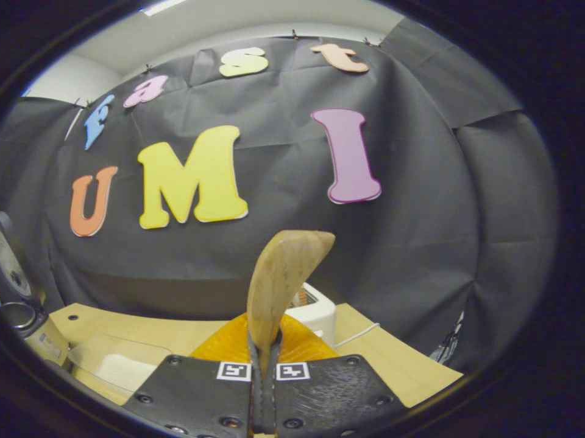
which one closer to camera, point (380, 358) or point (137, 326)?

Point (380, 358).

need distance point (401, 291) to point (395, 250)

14.9 cm.

If you stretched a string from point (380, 358) straight to point (171, 248), how long would it be?

63.9 cm.

what depth is point (395, 250) at

53.7 cm.

Find the distance between point (288, 209) and the camera.

52.6 cm.

In this picture, how far from the camera is point (171, 248)?

51.4 cm.

